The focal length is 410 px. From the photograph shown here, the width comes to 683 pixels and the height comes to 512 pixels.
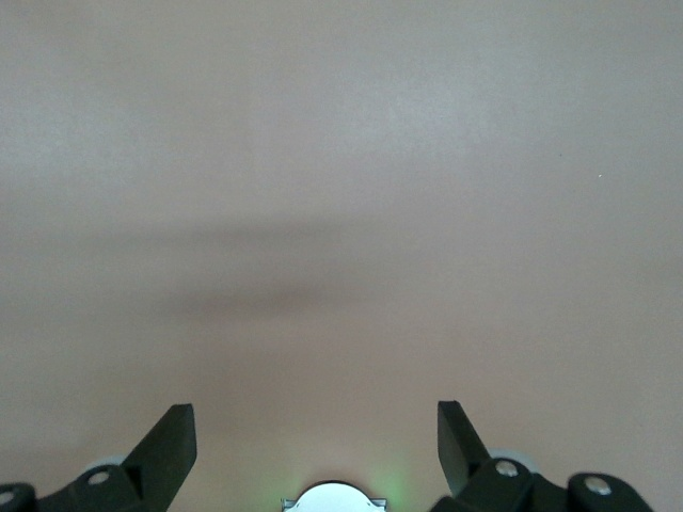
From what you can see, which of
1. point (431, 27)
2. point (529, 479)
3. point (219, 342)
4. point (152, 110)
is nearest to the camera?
point (529, 479)

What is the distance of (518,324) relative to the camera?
65.0 cm

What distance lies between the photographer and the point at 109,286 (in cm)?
65.9

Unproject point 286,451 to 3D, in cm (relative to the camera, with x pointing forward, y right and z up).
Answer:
(71.9, -10.1, -34.0)

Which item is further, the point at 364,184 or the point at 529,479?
the point at 364,184

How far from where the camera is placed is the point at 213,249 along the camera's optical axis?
0.639 meters

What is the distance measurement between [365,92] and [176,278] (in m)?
0.404

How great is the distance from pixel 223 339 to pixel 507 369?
1.525 ft

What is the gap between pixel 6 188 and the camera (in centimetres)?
62.6

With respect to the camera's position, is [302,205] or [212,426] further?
[212,426]

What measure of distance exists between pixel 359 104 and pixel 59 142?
0.448m

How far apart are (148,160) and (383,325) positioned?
1.434 ft

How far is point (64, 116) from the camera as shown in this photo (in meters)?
0.599

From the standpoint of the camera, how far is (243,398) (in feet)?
2.284

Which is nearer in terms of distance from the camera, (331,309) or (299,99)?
(299,99)

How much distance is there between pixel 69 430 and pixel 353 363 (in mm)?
522

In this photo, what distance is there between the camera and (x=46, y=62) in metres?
0.583

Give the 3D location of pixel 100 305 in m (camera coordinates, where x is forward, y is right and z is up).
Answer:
(0.667, -0.396, -0.078)

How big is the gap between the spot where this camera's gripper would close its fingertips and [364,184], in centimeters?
47.7

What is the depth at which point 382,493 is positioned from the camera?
0.732 metres

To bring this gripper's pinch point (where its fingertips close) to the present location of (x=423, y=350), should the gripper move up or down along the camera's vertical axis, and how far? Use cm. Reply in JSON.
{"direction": "down", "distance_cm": 9.0}

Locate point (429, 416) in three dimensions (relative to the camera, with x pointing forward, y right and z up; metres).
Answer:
(0.693, 0.144, -0.268)

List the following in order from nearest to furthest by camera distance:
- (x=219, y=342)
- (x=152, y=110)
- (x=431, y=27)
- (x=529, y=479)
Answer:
(x=529, y=479), (x=431, y=27), (x=152, y=110), (x=219, y=342)

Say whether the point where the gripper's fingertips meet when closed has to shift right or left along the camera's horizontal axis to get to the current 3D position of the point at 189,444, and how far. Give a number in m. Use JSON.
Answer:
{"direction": "left", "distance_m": 0.044}

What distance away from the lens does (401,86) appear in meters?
0.575

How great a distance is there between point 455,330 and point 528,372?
14.4 centimetres

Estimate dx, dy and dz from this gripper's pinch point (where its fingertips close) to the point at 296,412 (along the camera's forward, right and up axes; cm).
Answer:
(53.6, -7.1, -20.3)
